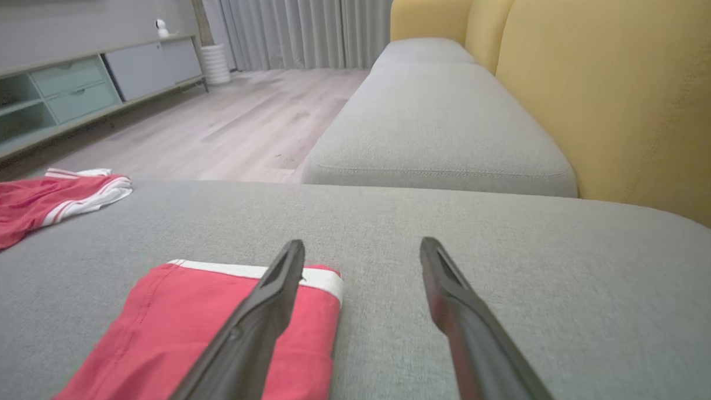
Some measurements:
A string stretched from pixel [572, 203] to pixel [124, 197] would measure 671 mm.
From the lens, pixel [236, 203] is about 408 mm away.
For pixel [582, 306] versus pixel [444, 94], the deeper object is pixel [444, 94].
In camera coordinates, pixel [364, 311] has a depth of 237 mm.
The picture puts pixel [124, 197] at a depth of 457 mm.
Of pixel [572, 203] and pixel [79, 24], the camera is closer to pixel [572, 203].
